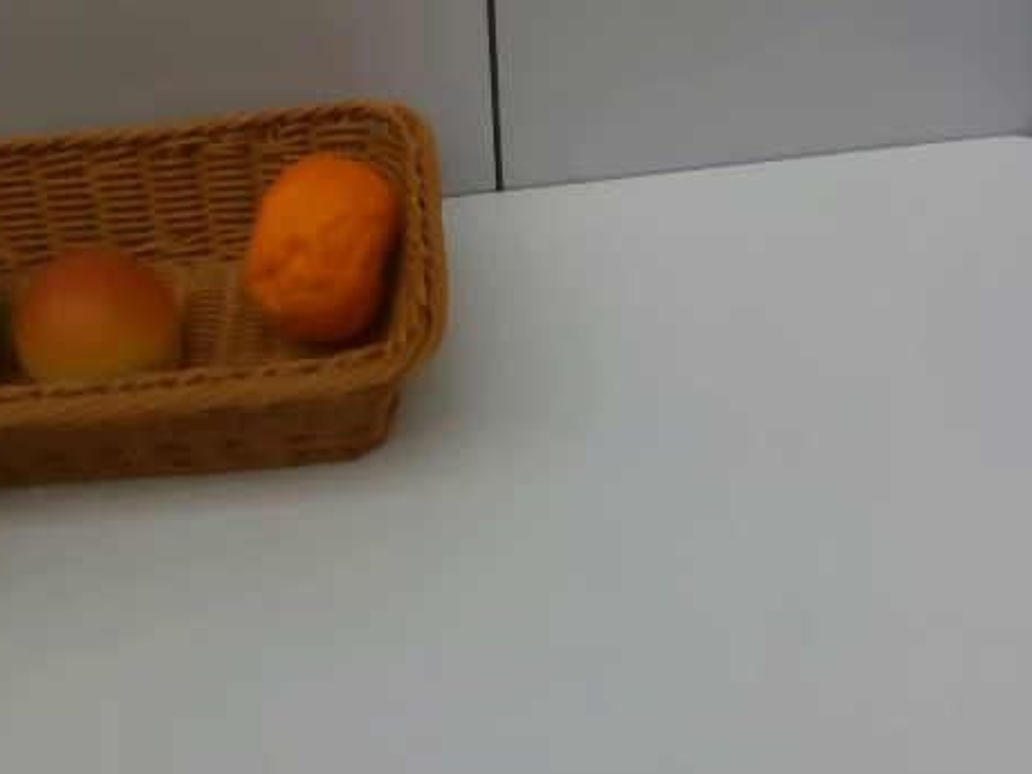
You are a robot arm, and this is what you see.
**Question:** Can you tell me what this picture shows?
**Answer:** A brown woven basket holding a bumpy orange fruit and a rounded red-and-yellow one sits on a white surface against a grey panelled backdrop.

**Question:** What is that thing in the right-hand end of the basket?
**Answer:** It's a bright orange, bumpy-skinned fruit that looks like an orange or mandarin.

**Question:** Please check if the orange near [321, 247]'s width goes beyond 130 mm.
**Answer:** Nope

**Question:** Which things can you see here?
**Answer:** Wicker basket, orange fruit, red-yellow fruit, white surface, grey panels

